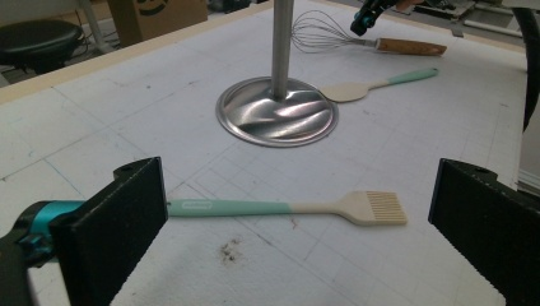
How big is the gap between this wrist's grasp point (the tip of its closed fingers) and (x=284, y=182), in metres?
0.14

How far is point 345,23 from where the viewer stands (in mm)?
577

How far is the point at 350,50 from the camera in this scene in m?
0.48

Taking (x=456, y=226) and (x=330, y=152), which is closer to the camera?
(x=456, y=226)

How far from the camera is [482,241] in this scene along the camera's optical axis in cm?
7.7

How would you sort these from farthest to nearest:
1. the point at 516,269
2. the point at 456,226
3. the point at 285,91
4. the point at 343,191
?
1. the point at 285,91
2. the point at 343,191
3. the point at 456,226
4. the point at 516,269

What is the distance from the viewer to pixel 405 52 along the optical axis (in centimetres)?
47.3

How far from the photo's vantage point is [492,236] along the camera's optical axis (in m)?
0.07

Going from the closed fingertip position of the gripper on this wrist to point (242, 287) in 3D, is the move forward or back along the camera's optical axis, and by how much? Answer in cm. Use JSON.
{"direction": "forward", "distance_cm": 7.0}

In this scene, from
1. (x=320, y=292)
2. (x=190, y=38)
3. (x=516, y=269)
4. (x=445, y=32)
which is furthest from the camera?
(x=445, y=32)

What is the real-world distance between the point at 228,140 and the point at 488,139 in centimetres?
29.3

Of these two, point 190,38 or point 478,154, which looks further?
point 190,38

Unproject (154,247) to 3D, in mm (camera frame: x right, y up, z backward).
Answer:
(-83, -70, -199)

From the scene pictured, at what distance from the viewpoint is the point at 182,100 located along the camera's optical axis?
34.4 centimetres

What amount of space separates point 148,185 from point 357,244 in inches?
6.88

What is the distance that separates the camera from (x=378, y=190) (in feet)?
0.82

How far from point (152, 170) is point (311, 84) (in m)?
0.33

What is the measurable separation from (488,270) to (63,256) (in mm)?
103

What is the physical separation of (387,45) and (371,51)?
0.03m

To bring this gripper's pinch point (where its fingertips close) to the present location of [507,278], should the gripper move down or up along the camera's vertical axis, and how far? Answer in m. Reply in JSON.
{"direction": "down", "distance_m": 0.025}

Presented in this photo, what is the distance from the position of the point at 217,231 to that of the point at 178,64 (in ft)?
0.97

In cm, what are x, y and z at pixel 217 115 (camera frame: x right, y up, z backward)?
(-6.0, 4.2, -32.0)

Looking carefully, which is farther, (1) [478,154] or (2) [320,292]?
(1) [478,154]

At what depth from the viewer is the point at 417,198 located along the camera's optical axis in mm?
245

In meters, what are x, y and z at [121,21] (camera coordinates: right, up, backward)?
(-0.855, 0.759, -1.587)

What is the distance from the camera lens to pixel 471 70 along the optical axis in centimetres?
44.2

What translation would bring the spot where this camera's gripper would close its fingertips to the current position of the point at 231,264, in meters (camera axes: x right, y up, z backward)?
(-0.037, -0.072, -0.081)
